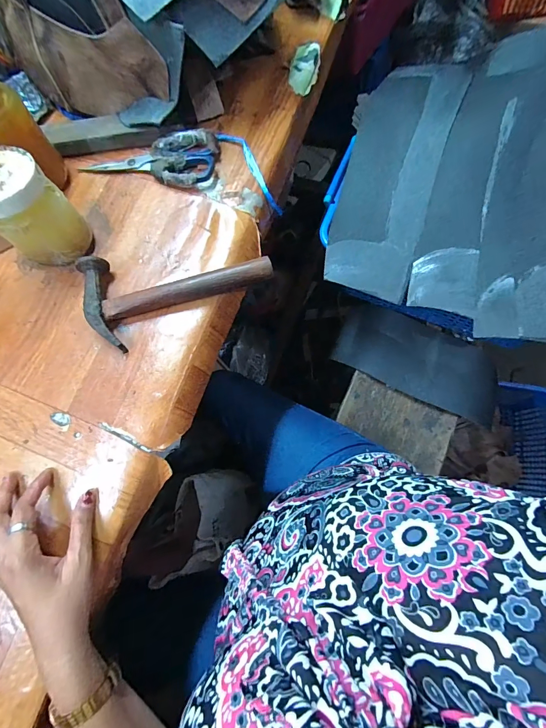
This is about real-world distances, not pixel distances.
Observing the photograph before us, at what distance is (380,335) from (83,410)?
0.52m

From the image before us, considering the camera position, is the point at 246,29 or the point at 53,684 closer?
the point at 53,684

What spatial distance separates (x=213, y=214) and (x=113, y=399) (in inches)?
10.05

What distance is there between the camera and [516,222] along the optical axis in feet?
1.57

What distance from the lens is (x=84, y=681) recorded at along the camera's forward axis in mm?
306

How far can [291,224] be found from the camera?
1334mm

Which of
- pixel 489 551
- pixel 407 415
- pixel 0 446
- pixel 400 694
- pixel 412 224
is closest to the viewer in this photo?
pixel 400 694

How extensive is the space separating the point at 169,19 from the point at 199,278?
0.906 feet

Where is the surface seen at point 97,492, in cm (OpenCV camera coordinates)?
(-18.1, 13.2, 37.7)

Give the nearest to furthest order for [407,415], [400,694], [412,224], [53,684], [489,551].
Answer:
1. [400,694]
2. [489,551]
3. [53,684]
4. [412,224]
5. [407,415]

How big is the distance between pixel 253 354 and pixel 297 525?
63.9cm

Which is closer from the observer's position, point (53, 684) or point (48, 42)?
point (53, 684)

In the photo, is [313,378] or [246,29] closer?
[246,29]

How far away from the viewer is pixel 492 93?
0.52 meters

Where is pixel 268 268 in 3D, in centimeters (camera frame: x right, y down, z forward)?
(-0.5, -10.9, 41.9)

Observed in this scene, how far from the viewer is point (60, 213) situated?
39.5cm

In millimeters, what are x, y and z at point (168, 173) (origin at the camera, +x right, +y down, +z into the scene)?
(-132, -239, 460)

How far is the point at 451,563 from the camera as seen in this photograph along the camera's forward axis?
0.630 ft

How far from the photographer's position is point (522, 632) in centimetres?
15.1

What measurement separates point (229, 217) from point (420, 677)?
0.45 metres

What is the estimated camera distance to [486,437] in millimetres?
933

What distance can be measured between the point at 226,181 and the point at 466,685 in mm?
510

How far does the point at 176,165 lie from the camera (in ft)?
1.53
